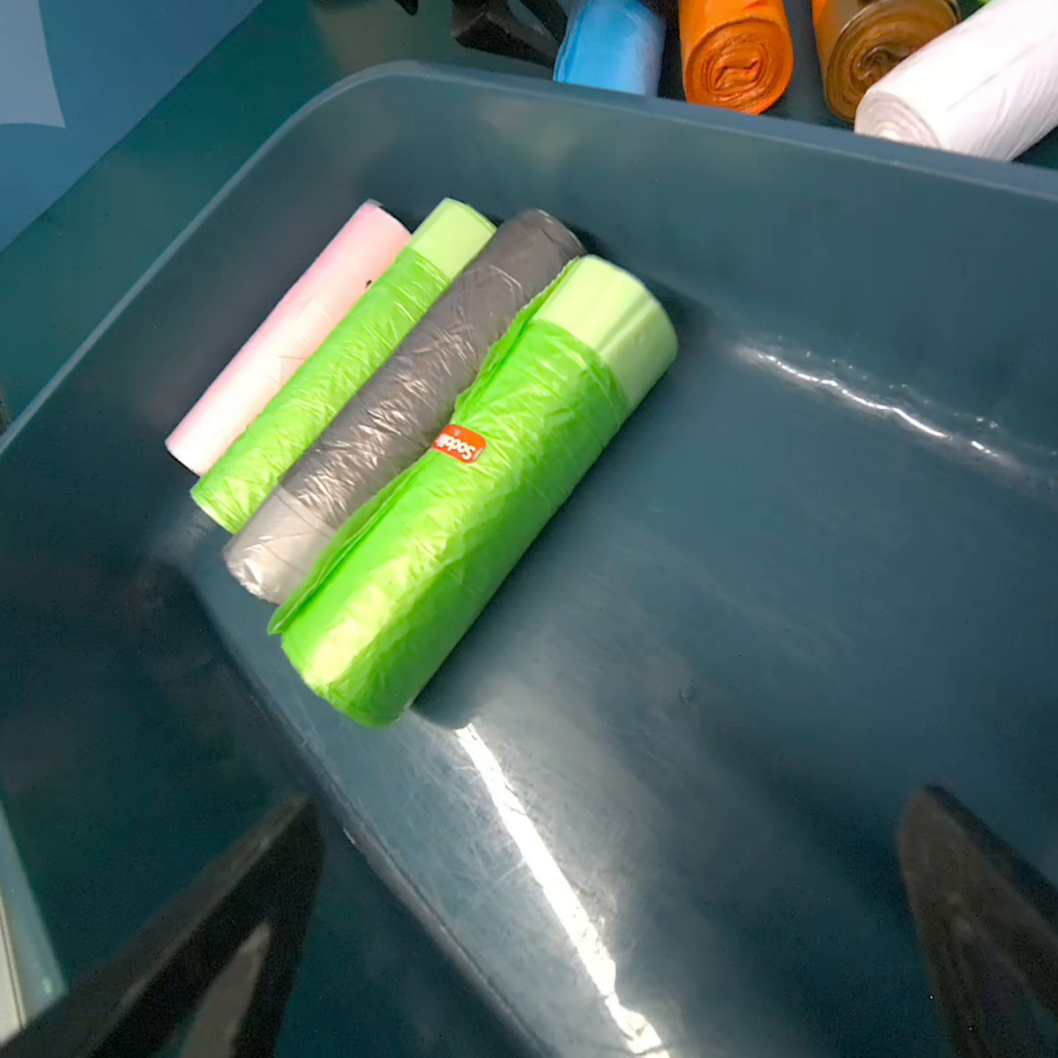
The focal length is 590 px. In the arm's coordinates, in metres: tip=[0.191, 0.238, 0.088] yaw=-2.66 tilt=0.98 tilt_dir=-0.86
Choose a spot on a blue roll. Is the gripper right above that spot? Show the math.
Blue roll: pixel (614, 38)
Spot straight below the gripper: (696, 844)
Error right in the picture: about -0.006 m
Error up in the picture: about 0.283 m
Picture right, in the arm's axes = (cos(yaw), sin(yaw)) = (cos(-2.66), sin(-2.66)) = (-0.886, -0.463)
Picture up, in the arm's axes = (-sin(yaw), cos(yaw)) = (0.463, -0.886)
Move = error right * picture right + error up * picture up = -0.006 * (-0.886, -0.463) + 0.283 * (0.463, -0.886) = (0.136, -0.248) m
Target = tip + move = (0.191, 0.238) + (0.136, -0.248) = (0.327, -0.010) m
Distance to move = sqrt(0.136^2 + (-0.248)^2) = 0.283 m
Lined up (within 0.02 m)? 0.283 >= 0.02, so no
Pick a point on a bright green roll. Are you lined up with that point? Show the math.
Bright green roll: pixel (456, 229)
Spot straight below the gripper: (696, 844)
Error right in the picture: about -0.075 m
Error up in the picture: about 0.203 m
Picture right, in the arm's axes = (cos(yaw), sin(yaw)) = (cos(-2.66), sin(-2.66)) = (-0.886, -0.463)
Picture up, in the arm's axes = (-sin(yaw), cos(yaw)) = (0.463, -0.886)
Move = error right * picture right + error up * picture up = -0.075 * (-0.886, -0.463) + 0.203 * (0.463, -0.886) = (0.160, -0.145) m
Target = tip + move = (0.191, 0.238) + (0.160, -0.145) = (0.351, 0.093) m
Distance to move = sqrt(0.160^2 + (-0.145)^2) = 0.216 m
Lined up (within 0.02 m)? 0.216 >= 0.02, so no
